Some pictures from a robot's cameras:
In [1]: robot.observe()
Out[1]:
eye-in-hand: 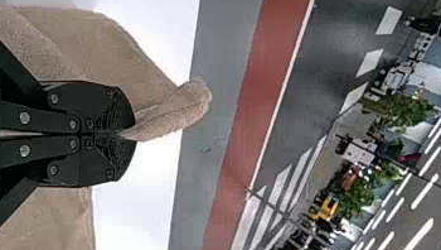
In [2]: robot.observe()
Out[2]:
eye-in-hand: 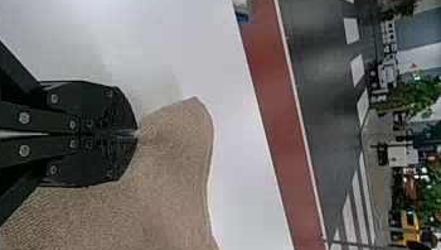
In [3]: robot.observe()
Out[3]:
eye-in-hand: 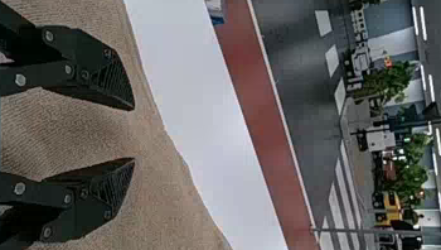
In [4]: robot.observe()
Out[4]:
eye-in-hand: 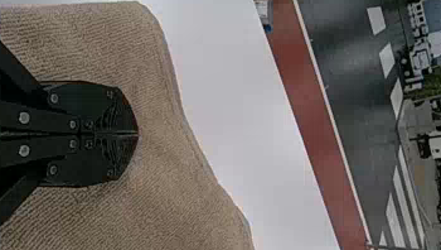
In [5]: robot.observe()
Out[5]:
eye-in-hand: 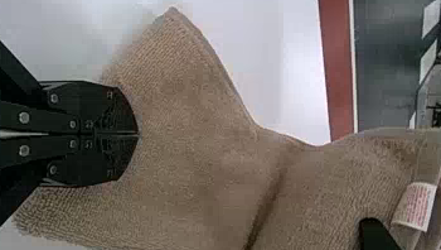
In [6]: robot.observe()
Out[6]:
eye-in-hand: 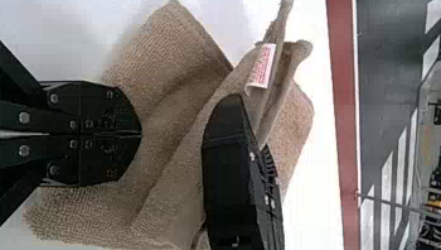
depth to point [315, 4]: 1.2 feet
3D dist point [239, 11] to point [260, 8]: 0.1 feet
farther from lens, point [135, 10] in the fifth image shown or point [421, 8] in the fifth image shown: point [421, 8] in the fifth image shown
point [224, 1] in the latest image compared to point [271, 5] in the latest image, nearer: point [224, 1] in the latest image
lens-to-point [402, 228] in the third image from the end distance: 14.3 feet
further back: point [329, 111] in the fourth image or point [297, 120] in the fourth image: point [329, 111] in the fourth image
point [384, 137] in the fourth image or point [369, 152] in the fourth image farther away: point [384, 137] in the fourth image
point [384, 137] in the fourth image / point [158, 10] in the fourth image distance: 17.1 feet
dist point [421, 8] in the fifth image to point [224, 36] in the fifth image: 20.0 feet
